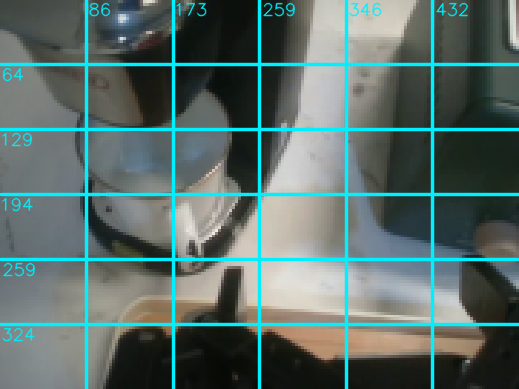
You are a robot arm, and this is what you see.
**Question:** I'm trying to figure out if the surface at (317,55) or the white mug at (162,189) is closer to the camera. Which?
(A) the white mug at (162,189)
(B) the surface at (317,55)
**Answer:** (A) the white mug at (162,189)

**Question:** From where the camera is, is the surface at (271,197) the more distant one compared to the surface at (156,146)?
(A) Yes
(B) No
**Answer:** (A) Yes

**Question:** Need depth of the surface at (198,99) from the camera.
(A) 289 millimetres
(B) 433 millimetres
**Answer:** (A) 289 millimetres

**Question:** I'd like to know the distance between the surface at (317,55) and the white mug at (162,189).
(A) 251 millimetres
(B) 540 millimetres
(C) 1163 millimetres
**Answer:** (A) 251 millimetres

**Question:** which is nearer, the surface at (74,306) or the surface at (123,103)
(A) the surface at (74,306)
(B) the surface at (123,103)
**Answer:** (B) the surface at (123,103)

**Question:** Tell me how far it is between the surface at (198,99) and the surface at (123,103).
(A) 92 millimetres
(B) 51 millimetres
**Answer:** (A) 92 millimetres

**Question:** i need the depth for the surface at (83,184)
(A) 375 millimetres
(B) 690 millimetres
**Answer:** (A) 375 millimetres

